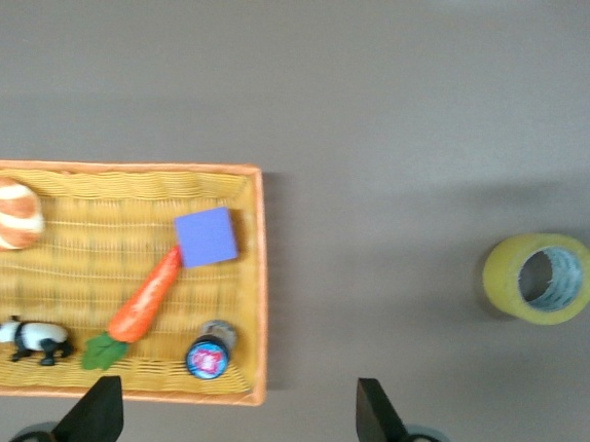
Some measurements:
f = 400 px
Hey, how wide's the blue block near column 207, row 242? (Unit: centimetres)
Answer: Approximately 6.2 centimetres.
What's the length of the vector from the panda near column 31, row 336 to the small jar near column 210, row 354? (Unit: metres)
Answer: Straight line: 0.242 metres.
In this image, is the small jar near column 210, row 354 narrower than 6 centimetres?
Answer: Yes
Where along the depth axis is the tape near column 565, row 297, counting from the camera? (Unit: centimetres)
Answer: Looks like 48.4 centimetres.
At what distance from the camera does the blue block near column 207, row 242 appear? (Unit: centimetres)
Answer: About 45.3 centimetres from the camera.
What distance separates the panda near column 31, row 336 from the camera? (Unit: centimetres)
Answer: The camera is 49.8 centimetres from the panda near column 31, row 336.
